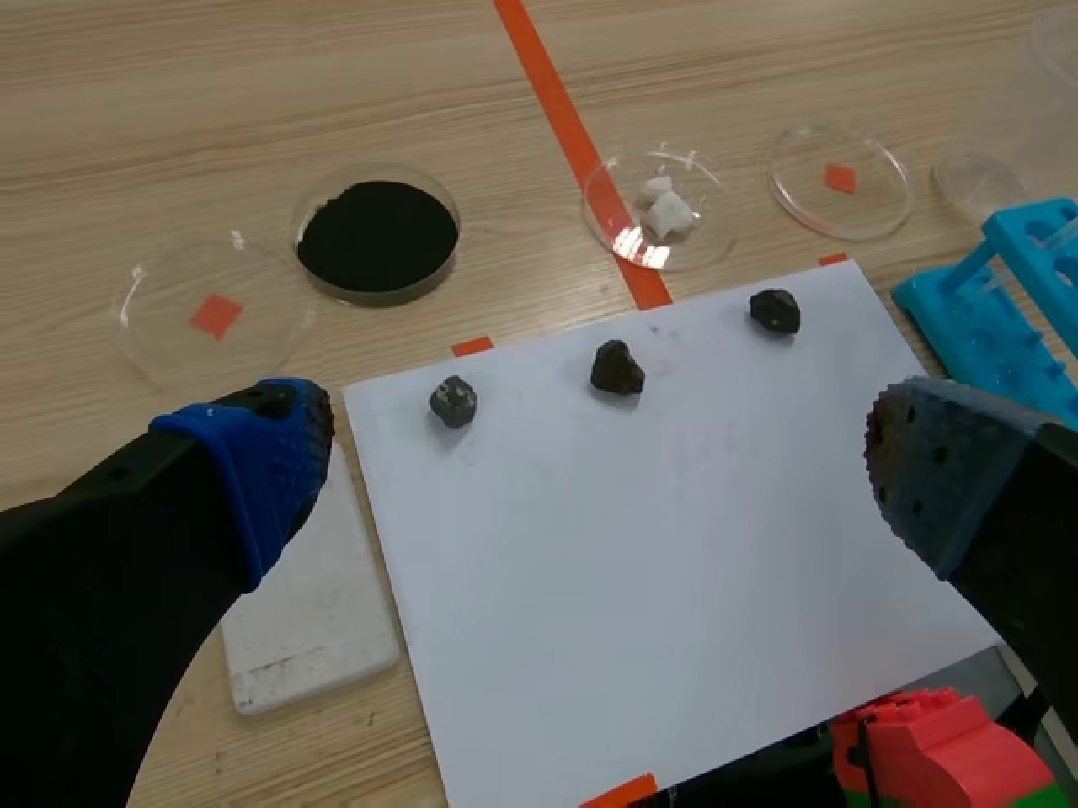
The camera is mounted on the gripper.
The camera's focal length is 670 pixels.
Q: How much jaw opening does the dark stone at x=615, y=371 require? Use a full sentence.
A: The physical width of the dark stone at x=615, y=371 comes out to 2.2 centimeters.
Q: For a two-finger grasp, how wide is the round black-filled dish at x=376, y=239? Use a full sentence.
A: The real-world width of the round black-filled dish at x=376, y=239 is close to 8.6 centimeters.
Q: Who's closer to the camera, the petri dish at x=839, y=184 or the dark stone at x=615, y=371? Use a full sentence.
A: Depth-wise, of the petri dish at x=839, y=184 and the dark stone at x=615, y=371, the nearer is the dark stone.
